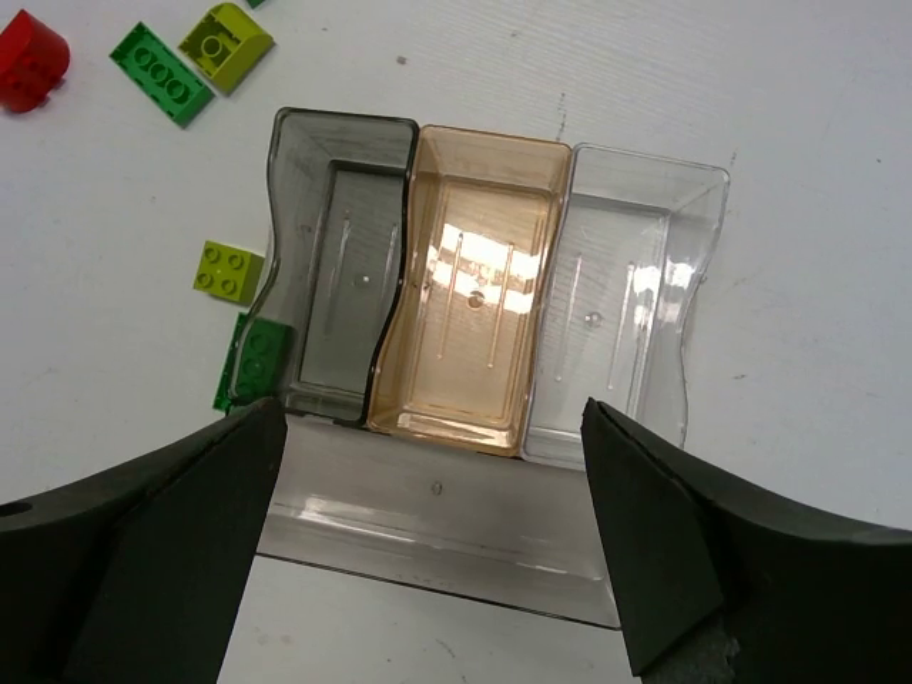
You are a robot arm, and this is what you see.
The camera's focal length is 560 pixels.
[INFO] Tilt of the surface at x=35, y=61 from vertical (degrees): 4 deg
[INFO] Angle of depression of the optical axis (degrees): 84 deg
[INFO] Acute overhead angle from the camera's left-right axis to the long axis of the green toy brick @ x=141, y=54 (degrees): 45 deg
